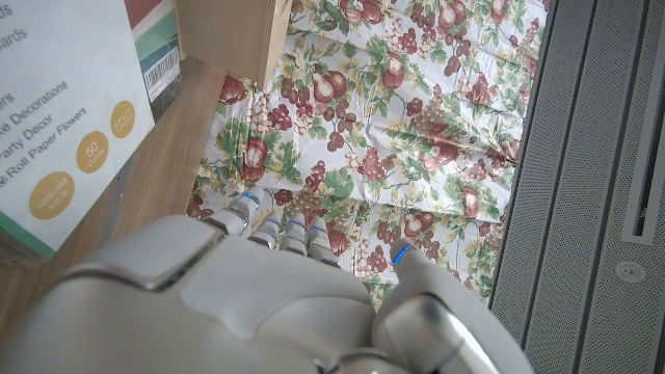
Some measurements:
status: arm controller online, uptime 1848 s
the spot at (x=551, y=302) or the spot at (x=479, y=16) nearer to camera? spot at (x=479, y=16)
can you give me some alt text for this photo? a silver robot hand reaches over a tablecloth printed with fruit and leaves.
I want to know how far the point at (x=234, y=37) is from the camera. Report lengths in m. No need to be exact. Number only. 0.27
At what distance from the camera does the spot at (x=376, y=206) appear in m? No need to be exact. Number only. 0.61
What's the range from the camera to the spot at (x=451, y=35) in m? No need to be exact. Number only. 0.66
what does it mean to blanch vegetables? boil them briefly, then chill in ice water
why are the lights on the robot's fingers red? they're blue, not red
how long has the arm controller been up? it's been up for 1848 s.
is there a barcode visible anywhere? yes, there's one near the top left.
